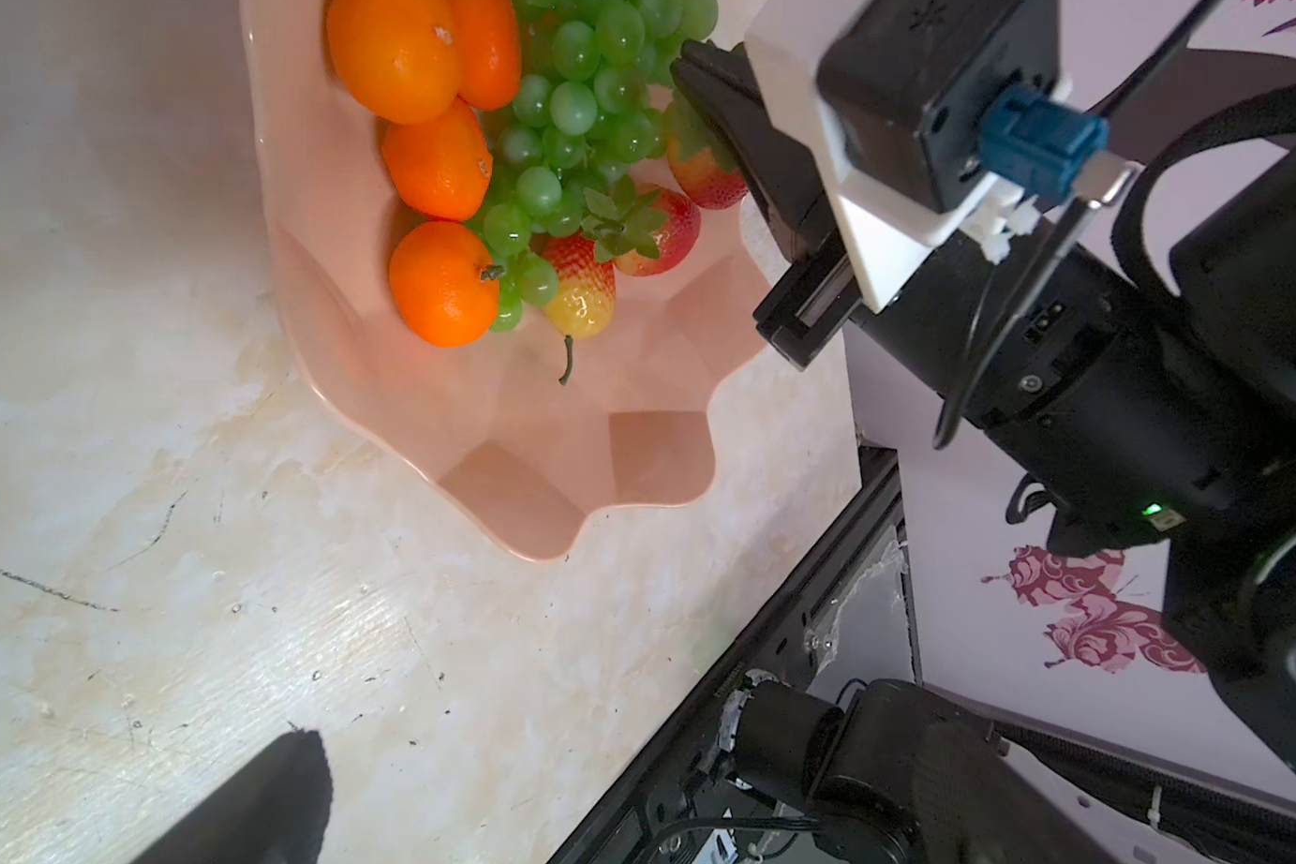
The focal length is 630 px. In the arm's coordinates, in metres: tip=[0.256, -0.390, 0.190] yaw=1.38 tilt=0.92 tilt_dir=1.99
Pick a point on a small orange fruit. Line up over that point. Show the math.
Small orange fruit: pixel (393, 25)
Going straight down, the gripper lands at: (242, 577)
Gap right in the picture ~ 0.020 m
Gap up in the picture ~ 0.157 m
Picture right, in the arm's axes = (cos(yaw), sin(yaw)) = (cos(1.38), sin(1.38)) = (0.190, 0.982)
Picture up, in the arm's axes = (-sin(yaw), cos(yaw)) = (-0.982, 0.190)
Move = gap right * picture right + gap up * picture up = 0.020 * (0.190, 0.982) + 0.157 * (-0.982, 0.190) = (-0.150, 0.049) m
Goal = tip + move = (0.256, -0.390) + (-0.150, 0.049) = (0.106, -0.341) m
Distance to move = sqrt((-0.150)**2 + 0.049**2) = 0.158 m
Lined up to begin with (within 0.02 m)? 0.158 >= 0.02, so no
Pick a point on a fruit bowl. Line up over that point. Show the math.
Fruit bowl: pixel (536, 451)
Going straight down, the gripper lands at: (242, 577)
Gap right in the picture ~ 0.100 m
Gap up in the picture ~ 0.038 m
Picture right, in the arm's axes = (cos(yaw), sin(yaw)) = (cos(1.38), sin(1.38)) = (0.190, 0.982)
Picture up, in the arm's axes = (-sin(yaw), cos(yaw)) = (-0.982, 0.190)
Move = gap right * picture right + gap up * picture up = 0.100 * (0.190, 0.982) + 0.038 * (-0.982, 0.190) = (-0.018, 0.105) m
Goal = tip + move = (0.256, -0.390) + (-0.018, 0.105) = (0.238, -0.285) m
Distance to move = sqrt((-0.018)**2 + 0.105**2) = 0.107 m
Lined up to begin with (within 0.02 m)? 0.107 >= 0.02, so no
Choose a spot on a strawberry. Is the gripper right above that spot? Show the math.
Strawberry: pixel (674, 236)
Going straight down, the gripper lands at: (242, 577)
Gap right in the picture ~ 0.154 m
Gap up in the picture ~ 0.126 m
Picture right, in the arm's axes = (cos(yaw), sin(yaw)) = (cos(1.38), sin(1.38)) = (0.190, 0.982)
Picture up, in the arm's axes = (-sin(yaw), cos(yaw)) = (-0.982, 0.190)
Move = gap right * picture right + gap up * picture up = 0.154 * (0.190, 0.982) + 0.126 * (-0.982, 0.190) = (-0.094, 0.175) m
Goal = tip + move = (0.256, -0.390) + (-0.094, 0.175) = (0.162, -0.215) m
Distance to move = sqrt((-0.094)**2 + 0.175**2) = 0.199 m
Lined up (within 0.02 m)? 0.199 >= 0.02, so no
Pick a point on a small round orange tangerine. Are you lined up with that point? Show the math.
Small round orange tangerine: pixel (480, 2)
Going straight down, the gripper lands at: (242, 577)
Gap right in the picture ~ 0.055 m
Gap up in the picture ~ 0.182 m
Picture right, in the arm's axes = (cos(yaw), sin(yaw)) = (cos(1.38), sin(1.38)) = (0.190, 0.982)
Picture up, in the arm's axes = (-sin(yaw), cos(yaw)) = (-0.982, 0.190)
Move = gap right * picture right + gap up * picture up = 0.055 * (0.190, 0.982) + 0.182 * (-0.982, 0.190) = (-0.168, 0.089) m
Goal = tip + move = (0.256, -0.390) + (-0.168, 0.089) = (0.088, -0.301) m
Distance to move = sqrt((-0.168)**2 + 0.089**2) = 0.190 m
Lined up (within 0.02 m)? 0.190 >= 0.02, so no
